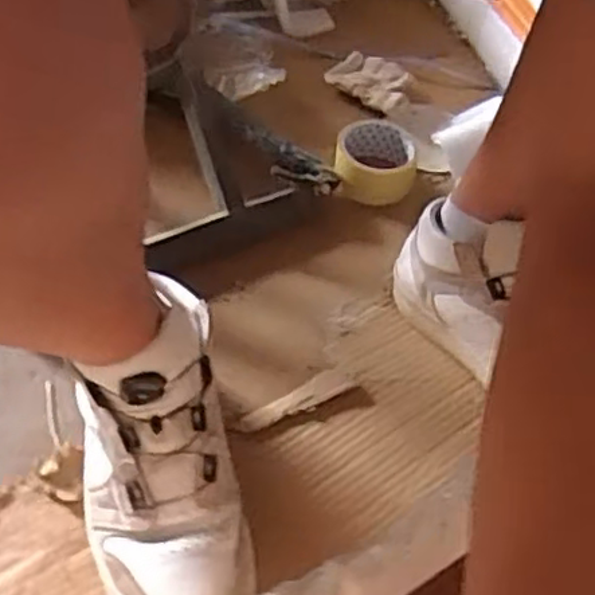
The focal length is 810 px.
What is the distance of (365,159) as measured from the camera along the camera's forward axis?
2.876ft

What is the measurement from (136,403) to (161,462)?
0.049 m

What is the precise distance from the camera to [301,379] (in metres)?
0.725

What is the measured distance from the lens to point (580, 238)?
0.268 m

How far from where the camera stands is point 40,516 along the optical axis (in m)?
0.616

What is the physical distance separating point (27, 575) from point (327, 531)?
21.3 cm

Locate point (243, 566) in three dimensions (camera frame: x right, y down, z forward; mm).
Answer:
(-36, 183, 562)

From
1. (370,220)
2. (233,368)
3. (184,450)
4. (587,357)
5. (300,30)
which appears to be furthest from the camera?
(300,30)

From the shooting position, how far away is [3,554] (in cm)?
59.4

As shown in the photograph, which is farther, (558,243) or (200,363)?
(200,363)

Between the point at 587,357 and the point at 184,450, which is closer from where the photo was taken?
the point at 587,357

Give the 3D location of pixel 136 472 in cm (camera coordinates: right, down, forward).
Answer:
(-10.9, 11.9, 56.5)

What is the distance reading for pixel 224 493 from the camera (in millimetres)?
572

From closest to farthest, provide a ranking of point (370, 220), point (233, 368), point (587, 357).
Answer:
1. point (587, 357)
2. point (233, 368)
3. point (370, 220)

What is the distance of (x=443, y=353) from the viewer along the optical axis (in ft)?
2.443

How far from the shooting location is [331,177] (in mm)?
850

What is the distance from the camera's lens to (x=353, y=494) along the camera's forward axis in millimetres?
641

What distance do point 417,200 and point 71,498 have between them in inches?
18.54

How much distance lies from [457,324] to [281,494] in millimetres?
212

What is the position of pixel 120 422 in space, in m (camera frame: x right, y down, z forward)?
(-0.121, 0.085, 0.568)

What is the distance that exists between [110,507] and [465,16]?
31.95 inches

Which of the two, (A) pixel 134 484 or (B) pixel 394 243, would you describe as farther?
(B) pixel 394 243

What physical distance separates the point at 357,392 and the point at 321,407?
3.8 cm
